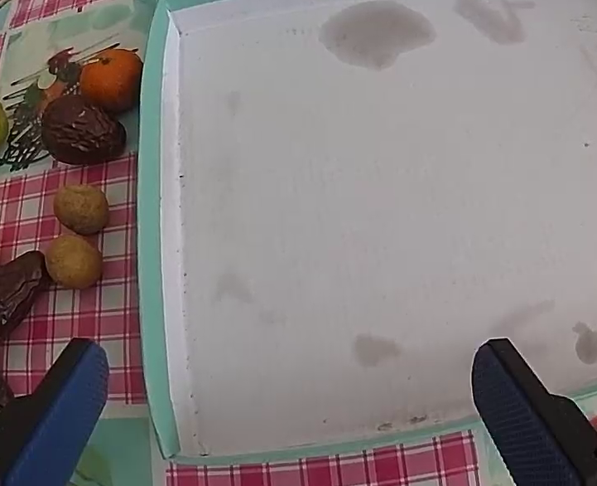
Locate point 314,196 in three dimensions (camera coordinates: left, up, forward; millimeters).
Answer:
(-7, 20, 218)

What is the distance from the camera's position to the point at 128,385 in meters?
0.20

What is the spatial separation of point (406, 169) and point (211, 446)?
14.1cm

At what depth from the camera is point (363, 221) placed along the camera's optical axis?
211 millimetres

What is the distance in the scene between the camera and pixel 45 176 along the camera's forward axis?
0.24 m

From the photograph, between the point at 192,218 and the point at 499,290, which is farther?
the point at 192,218

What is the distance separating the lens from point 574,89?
22.3 centimetres

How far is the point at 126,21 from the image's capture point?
0.906 ft

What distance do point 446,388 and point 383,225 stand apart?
0.07m

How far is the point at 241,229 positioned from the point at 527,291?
0.403 ft

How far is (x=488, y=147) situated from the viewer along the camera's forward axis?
217 millimetres

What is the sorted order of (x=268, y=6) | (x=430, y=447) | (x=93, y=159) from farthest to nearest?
(x=268, y=6) > (x=93, y=159) > (x=430, y=447)

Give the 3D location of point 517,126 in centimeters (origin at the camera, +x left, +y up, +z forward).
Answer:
(-10.4, 5.3, 21.9)

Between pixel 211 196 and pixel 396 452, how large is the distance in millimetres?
133

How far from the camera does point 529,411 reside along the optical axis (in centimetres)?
8.2

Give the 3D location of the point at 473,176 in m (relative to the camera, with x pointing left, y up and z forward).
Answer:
(-0.077, 0.028, 0.213)

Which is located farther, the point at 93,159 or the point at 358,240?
the point at 93,159

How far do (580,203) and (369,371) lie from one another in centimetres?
11.9

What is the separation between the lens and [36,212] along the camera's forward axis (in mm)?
235

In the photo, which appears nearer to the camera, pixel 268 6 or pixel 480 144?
pixel 480 144

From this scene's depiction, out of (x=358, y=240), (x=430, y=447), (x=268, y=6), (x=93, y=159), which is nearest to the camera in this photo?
(x=430, y=447)

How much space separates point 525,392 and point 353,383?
10.7cm

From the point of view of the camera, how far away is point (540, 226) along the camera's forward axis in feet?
0.66
